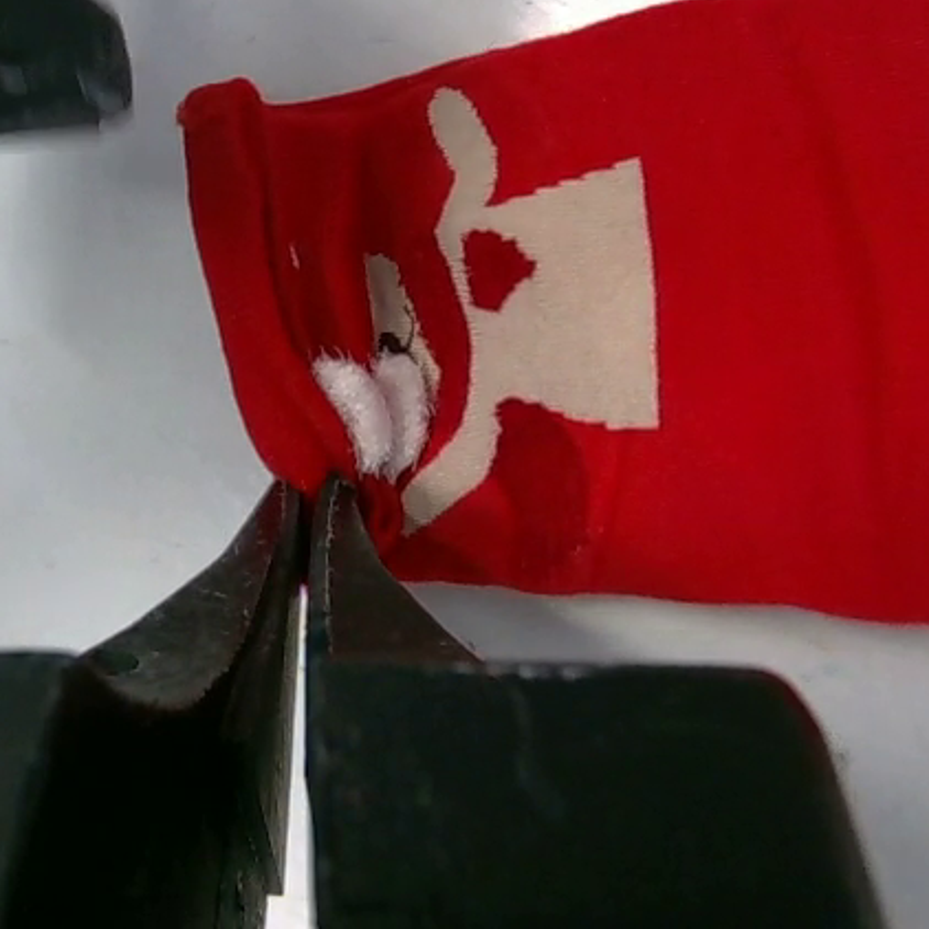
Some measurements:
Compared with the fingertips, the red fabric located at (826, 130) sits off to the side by 65 mm to the right.
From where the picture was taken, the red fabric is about 105 mm away.
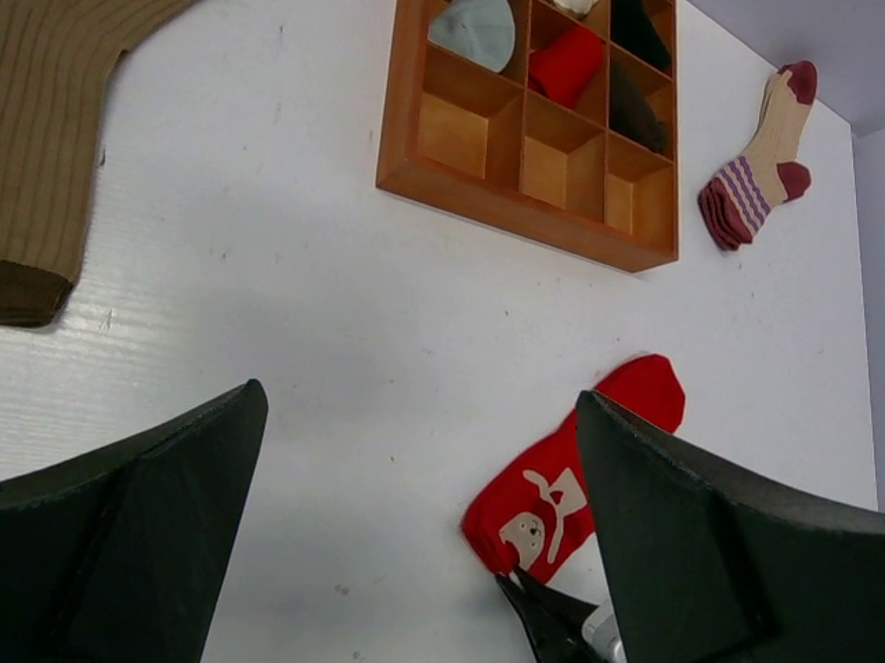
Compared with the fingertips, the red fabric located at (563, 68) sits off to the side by 97 mm to the right.
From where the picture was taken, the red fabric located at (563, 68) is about 418 mm away.
